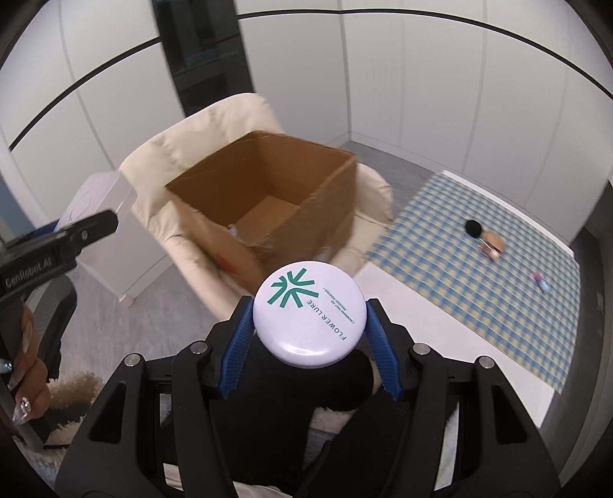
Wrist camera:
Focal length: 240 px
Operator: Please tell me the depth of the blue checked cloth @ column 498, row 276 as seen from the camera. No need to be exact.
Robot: 39 cm from the camera.
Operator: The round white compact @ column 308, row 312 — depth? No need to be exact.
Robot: I'd estimate 10 cm.
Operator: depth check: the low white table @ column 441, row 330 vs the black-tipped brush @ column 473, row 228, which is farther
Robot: The black-tipped brush is farther.
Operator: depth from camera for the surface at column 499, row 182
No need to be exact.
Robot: Looks like 102 cm.
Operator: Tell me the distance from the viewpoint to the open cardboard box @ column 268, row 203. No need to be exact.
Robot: I'd say 67 cm.
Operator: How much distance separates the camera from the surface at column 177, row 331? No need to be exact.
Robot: Maybe 87 cm.
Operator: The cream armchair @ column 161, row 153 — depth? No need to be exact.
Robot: The depth is 49 cm.
